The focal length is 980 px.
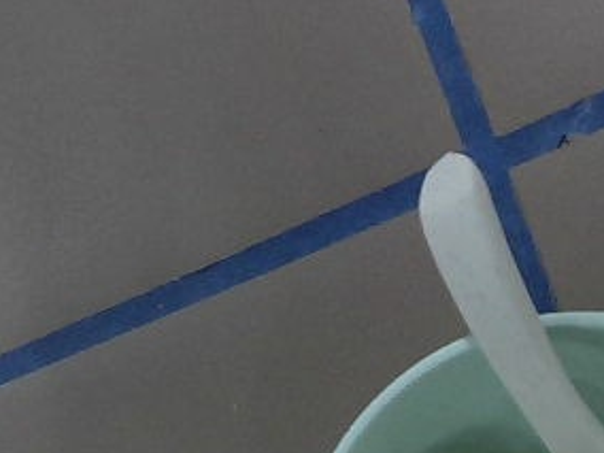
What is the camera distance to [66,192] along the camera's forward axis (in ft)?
1.132

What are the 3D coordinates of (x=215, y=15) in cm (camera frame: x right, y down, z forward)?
(-2.8, -6.9, 32.9)

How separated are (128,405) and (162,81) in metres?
0.106

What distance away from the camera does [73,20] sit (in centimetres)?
35.5

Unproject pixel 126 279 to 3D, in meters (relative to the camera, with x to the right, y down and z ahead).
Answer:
(-0.057, 0.018, 0.329)

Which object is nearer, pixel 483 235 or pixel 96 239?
pixel 483 235

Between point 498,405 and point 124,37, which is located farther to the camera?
point 124,37

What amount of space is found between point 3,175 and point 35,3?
0.205ft

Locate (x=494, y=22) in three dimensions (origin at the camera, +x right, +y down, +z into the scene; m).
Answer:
(0.056, -0.060, 0.285)

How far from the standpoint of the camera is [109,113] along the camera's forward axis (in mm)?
342

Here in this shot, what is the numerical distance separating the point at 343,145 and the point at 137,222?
0.250 ft

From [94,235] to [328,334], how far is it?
0.093 meters

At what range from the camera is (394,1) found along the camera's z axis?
301mm

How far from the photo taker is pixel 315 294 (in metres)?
0.299

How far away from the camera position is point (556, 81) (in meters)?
0.274

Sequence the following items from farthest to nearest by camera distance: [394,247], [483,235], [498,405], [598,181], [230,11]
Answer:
[230,11]
[394,247]
[598,181]
[498,405]
[483,235]

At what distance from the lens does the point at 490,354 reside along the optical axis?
0.721 feet

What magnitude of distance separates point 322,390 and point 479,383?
2.69 inches

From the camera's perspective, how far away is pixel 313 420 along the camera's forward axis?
11.54 inches

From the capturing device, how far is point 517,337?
217 mm

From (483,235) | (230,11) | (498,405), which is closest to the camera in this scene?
(483,235)

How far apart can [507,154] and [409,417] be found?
0.279ft

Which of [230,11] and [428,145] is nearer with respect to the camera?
[428,145]
